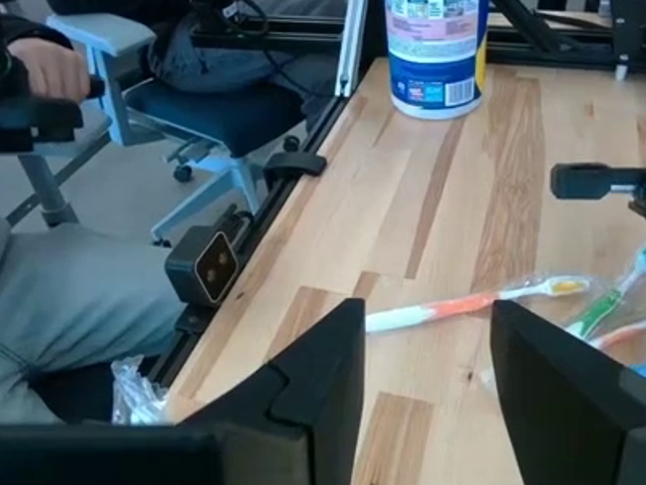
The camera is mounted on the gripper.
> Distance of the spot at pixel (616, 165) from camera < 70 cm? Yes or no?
yes
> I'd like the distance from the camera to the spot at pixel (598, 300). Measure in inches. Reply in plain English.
In this image, the depth of the spot at pixel (598, 300) is roughly 15 in.
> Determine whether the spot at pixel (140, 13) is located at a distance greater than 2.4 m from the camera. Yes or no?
no
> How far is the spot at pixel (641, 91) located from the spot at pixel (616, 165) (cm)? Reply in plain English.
Taking depth into account, the spot at pixel (641, 91) and the spot at pixel (616, 165) are 15 cm apart.
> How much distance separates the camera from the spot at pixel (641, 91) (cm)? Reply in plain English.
The spot at pixel (641, 91) lies at roughly 56 cm from the camera.
